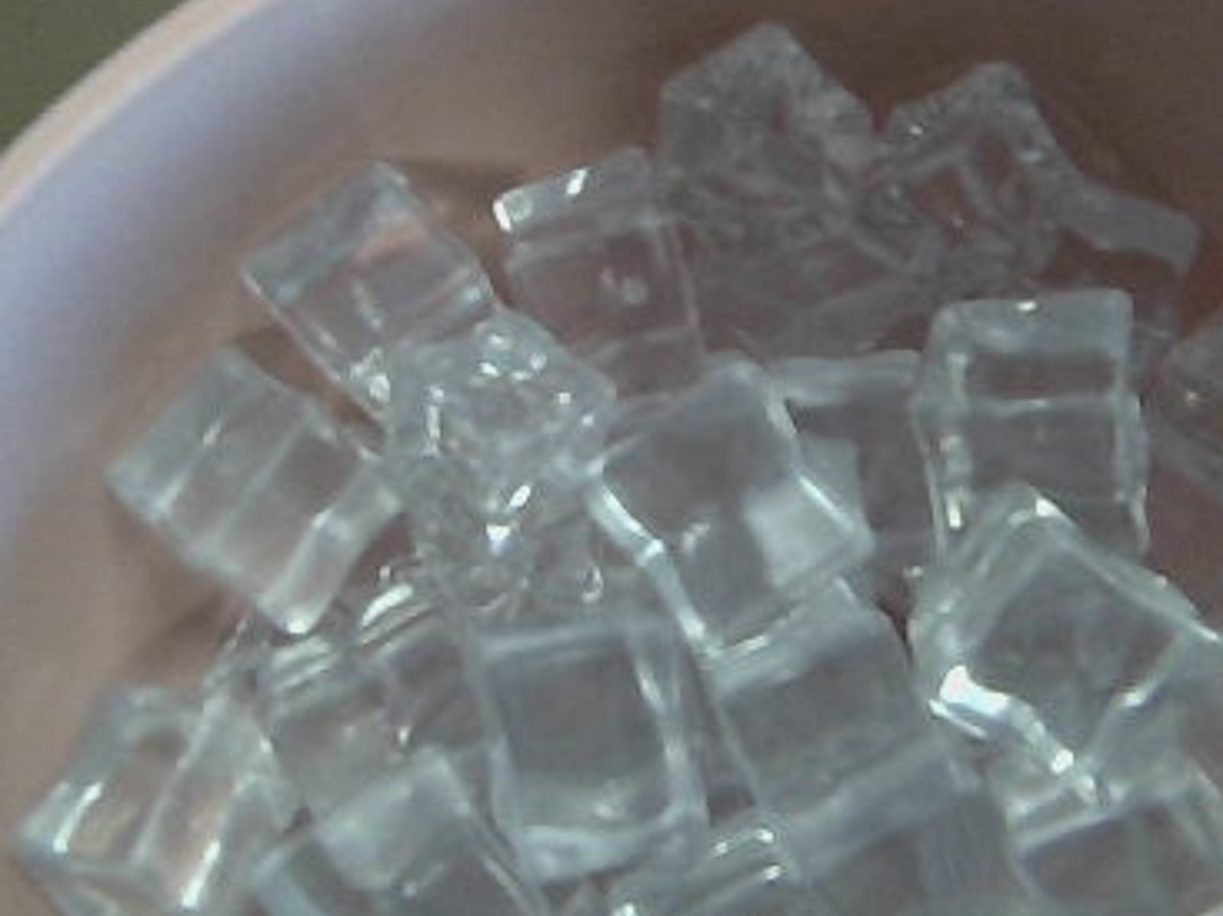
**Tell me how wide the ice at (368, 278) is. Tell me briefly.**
Best guess: 2.0 cm.

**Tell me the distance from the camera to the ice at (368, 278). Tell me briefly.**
Around 17.2 cm.

